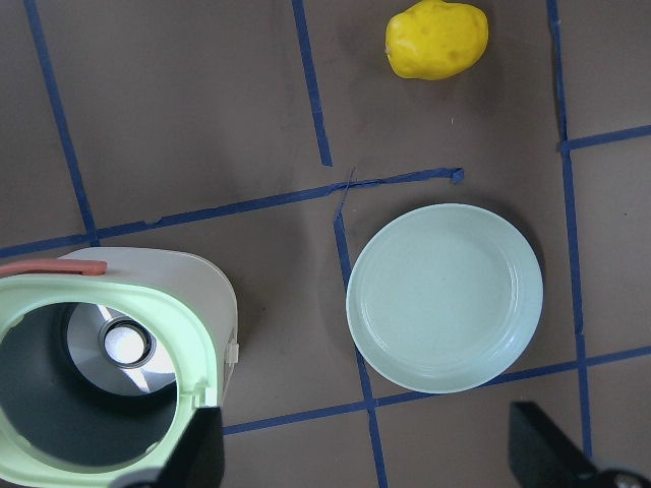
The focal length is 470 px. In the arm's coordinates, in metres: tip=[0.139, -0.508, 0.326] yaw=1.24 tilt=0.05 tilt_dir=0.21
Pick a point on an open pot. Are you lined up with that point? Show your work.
Open pot: at (101, 376)
Spot straight below the gripper: (332, 258)
Gap right in the picture ≈ -0.223 m
Gap up in the picture ≈ -0.100 m
Picture right, in the arm's axes = (cos(yaw), sin(yaw)) = (cos(1.24), sin(1.24)) = (0.325, 0.946)
Picture up, in the arm's axes = (-sin(yaw), cos(yaw)) = (-0.946, 0.325)
Move = gap right * picture right + gap up * picture up = -0.223 * (0.325, 0.946) + (-0.100) * (-0.946, 0.325) = (0.022, -0.243) m
Goal = tip + move = (0.139, -0.508) + (0.022, -0.243) = (0.161, -0.751) m
Length of the move = sqrt(0.022^2 + (-0.243)^2) = 0.244 m
Lined up (within 0.02 m)? 0.244 >= 0.02, so no
